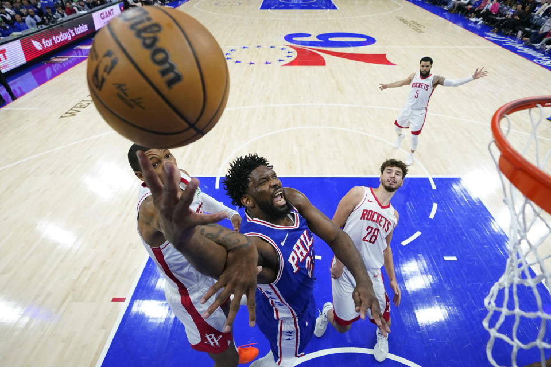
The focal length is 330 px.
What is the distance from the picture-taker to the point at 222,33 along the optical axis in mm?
13672

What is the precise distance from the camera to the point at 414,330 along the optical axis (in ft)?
10.8

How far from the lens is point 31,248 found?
14.1 ft

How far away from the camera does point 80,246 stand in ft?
14.1

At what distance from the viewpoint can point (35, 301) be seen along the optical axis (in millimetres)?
3627

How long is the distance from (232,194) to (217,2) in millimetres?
20788

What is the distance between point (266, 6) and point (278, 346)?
20.6 m

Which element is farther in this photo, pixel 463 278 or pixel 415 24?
pixel 415 24

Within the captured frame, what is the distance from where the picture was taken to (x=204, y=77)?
4.89ft

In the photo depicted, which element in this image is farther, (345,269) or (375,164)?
(375,164)

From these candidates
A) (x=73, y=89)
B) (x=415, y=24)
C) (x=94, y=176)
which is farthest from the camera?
(x=415, y=24)

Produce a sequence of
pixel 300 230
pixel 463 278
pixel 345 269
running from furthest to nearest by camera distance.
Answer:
pixel 463 278, pixel 345 269, pixel 300 230

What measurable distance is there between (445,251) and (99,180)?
17.6 ft

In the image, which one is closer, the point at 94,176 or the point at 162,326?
the point at 162,326

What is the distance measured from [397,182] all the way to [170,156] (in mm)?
2052

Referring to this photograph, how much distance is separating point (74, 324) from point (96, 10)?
1433cm

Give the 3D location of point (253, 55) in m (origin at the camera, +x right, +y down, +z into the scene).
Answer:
(-0.77, -4.45, 11.30)

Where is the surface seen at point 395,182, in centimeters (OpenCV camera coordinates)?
(112, -1, 304)

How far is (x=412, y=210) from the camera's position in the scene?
476 cm

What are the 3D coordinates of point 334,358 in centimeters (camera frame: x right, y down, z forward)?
(55, 163, 304)

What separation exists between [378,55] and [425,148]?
20.2ft

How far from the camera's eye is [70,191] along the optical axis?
17.2 ft

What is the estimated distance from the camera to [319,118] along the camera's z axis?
724 centimetres
